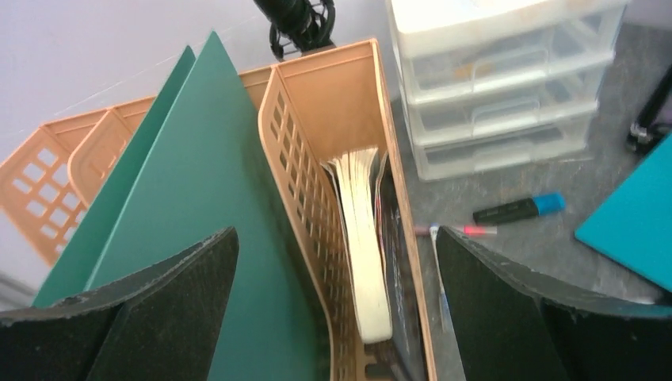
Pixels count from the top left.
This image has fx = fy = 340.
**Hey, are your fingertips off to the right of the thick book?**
Nope

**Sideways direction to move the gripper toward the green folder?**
left

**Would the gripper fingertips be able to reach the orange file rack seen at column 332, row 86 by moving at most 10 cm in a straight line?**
Nope

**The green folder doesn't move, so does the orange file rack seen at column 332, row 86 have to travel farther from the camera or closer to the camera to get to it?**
closer

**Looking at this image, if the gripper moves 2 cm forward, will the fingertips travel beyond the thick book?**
Nope

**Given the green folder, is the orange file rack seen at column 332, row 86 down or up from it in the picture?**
up

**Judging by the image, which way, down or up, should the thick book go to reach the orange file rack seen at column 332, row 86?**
up

